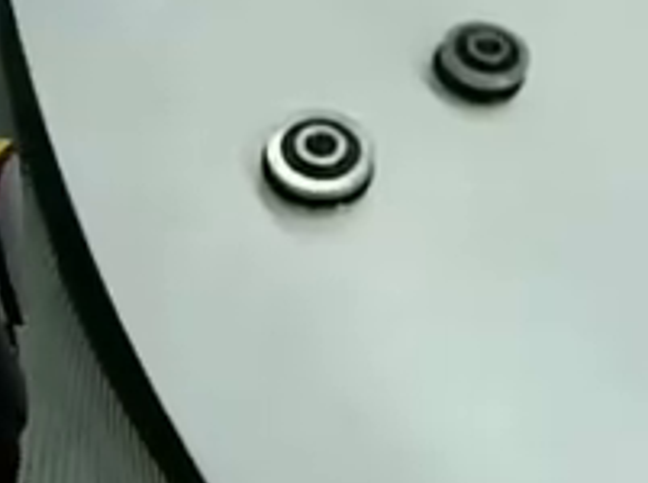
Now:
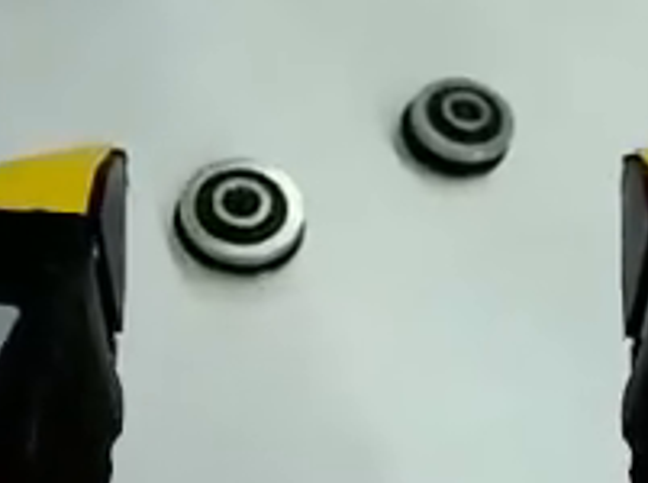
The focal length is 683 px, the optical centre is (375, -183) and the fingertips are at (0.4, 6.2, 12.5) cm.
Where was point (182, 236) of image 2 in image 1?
[270, 178]
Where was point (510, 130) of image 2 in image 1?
[526, 60]
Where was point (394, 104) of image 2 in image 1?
[426, 47]
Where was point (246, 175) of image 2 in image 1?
[322, 122]
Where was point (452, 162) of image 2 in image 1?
[481, 91]
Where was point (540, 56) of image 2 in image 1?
out of view
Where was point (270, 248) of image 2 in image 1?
[348, 183]
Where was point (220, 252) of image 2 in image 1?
[306, 189]
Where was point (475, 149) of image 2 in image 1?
[498, 78]
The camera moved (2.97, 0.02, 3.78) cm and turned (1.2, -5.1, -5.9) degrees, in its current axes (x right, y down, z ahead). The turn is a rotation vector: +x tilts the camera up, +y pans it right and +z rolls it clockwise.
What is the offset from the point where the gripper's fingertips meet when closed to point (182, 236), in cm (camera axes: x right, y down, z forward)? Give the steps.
Same point in image 1: (270, 178)
Lens distortion: too large to triangulate
Depth by eye ~ 18.5 cm
Right of the camera ~ -6.3 cm
Down from the camera ~ 13.6 cm
From the fingertips = (right, down, depth) - fingertips = (-6.3, 13.6, 18.5) - (0.4, 6.2, 12.5) = (-6.7, 7.4, 6.0) cm
Between the fingers? no
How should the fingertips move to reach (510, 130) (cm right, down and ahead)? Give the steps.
Same point in image 1: (526, 60)
Lens distortion: large, but it mostly cancels out here
Corrected for the turn = (526, 60) rotated by (-1.2, 5.1, 5.9) degrees = (565, 100)
Disparity in x = 565 - 510 = 55 px
Pixels from centre = 565 - 375 = 190 px
Depth = (focal length * move right - pixels from centre * move ahead) / disparity = (683 * 2.97 - 190 * 3.78) / 55 = (2028.51 - 718.2) / 55 = 1310.31 / 55 = 23.8 cm
Right of the camera ~ 5.2 cm
Down from the camera ~ 12.0 cm
From the fingertips = (right, down, depth) - fingertips = (5.2, 12.0, 23.8) - (0.4, 6.2, 12.5) = (4.8, 5.8, 11.3) cm
Between the fingers? no
